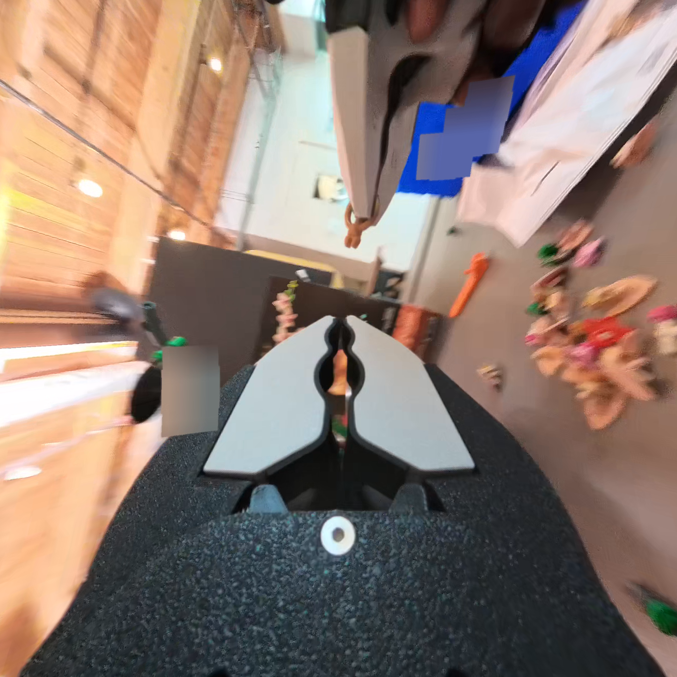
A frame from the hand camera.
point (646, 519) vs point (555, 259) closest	Point (646, 519).
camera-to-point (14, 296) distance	2.317 metres.
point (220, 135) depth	4.167 metres.
